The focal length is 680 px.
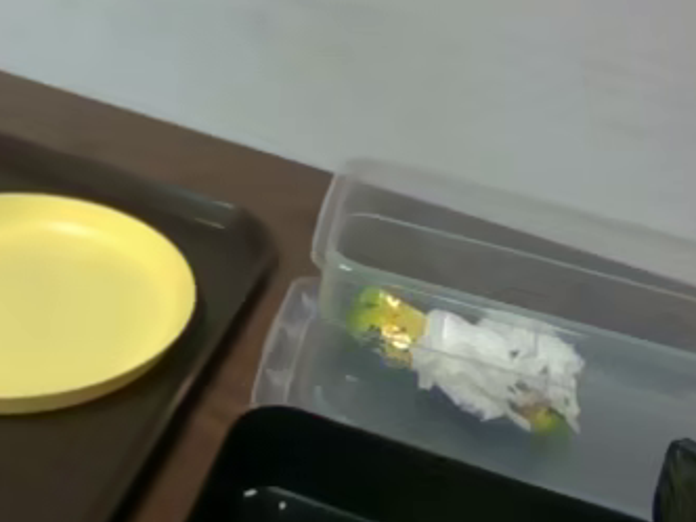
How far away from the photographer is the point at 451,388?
348 millimetres

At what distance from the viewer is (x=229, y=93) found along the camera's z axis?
61.6 cm

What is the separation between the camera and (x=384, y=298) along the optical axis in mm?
377

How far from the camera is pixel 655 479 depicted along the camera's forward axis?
36.9cm

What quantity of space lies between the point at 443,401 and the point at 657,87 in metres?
0.34

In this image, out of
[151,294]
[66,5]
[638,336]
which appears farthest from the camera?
[66,5]

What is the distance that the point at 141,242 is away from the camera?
42.1 cm

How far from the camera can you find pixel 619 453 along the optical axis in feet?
1.24

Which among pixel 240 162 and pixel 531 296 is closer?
pixel 531 296

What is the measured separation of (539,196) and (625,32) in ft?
0.47

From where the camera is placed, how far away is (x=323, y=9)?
567 mm

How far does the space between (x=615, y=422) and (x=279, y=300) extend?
0.690ft

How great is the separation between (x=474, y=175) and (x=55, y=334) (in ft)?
1.25

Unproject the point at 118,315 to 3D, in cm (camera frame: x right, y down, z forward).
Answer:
(-12.9, 3.0, 37.3)

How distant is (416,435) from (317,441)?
2.84 inches

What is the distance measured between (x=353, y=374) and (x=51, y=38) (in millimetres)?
472

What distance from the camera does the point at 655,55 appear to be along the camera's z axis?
53.0 cm

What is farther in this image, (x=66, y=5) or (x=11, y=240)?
(x=66, y=5)

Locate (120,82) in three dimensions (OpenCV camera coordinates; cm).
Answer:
(-21.8, -17.0, 63.5)

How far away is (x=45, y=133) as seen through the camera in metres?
0.56

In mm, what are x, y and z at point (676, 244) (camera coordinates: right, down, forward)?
(276, -14, 590)

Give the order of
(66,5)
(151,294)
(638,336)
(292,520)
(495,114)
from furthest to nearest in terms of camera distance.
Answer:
(66,5) → (495,114) → (638,336) → (151,294) → (292,520)

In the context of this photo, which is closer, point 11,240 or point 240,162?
point 11,240
